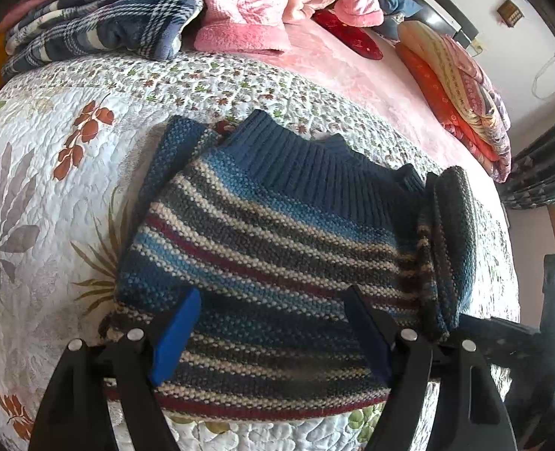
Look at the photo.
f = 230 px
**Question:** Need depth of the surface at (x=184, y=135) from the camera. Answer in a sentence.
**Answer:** Relative to the camera, the surface at (x=184, y=135) sits at a depth of 176 millimeters.

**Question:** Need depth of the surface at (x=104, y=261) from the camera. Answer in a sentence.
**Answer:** Relative to the camera, the surface at (x=104, y=261) sits at a depth of 141 millimeters.

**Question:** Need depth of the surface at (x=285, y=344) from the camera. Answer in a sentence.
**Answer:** Relative to the camera, the surface at (x=285, y=344) sits at a depth of 140 millimeters.

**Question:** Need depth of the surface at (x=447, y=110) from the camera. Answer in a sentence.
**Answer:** Relative to the camera, the surface at (x=447, y=110) sits at a depth of 509 millimeters.

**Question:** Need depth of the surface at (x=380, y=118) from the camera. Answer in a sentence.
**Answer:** Relative to the camera, the surface at (x=380, y=118) sits at a depth of 353 millimeters.

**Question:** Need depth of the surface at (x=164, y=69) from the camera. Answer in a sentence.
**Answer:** Relative to the camera, the surface at (x=164, y=69) sits at a depth of 219 millimeters.

